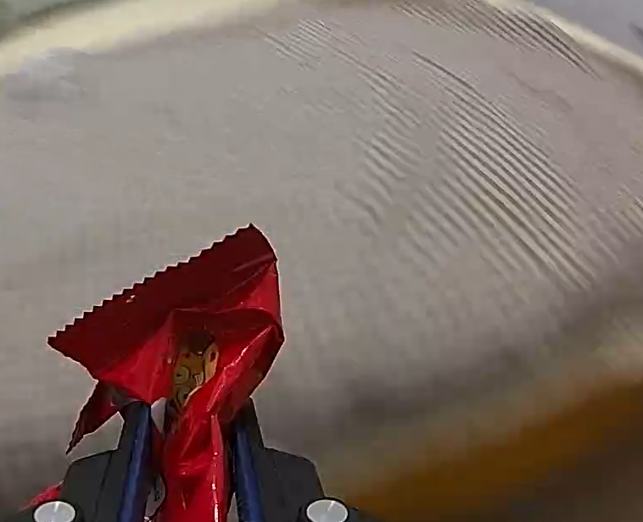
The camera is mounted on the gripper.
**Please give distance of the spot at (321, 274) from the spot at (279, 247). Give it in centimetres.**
~3.7 cm

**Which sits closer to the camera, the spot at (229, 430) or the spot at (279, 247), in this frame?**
the spot at (229, 430)

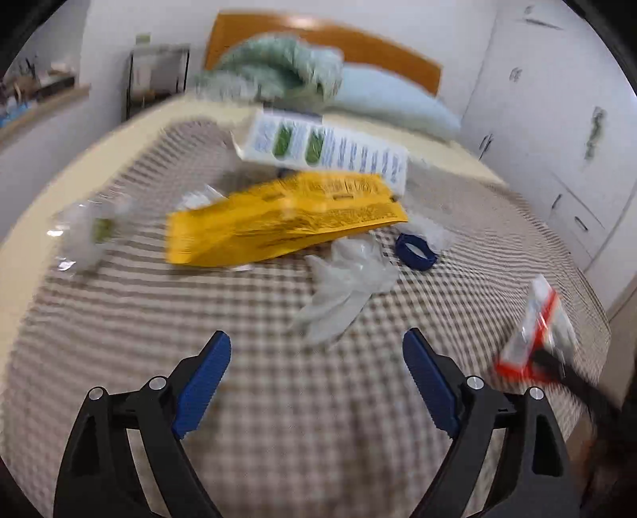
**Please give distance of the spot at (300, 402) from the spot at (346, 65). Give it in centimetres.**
~142.2 cm

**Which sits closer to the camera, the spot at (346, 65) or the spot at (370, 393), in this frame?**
the spot at (370, 393)

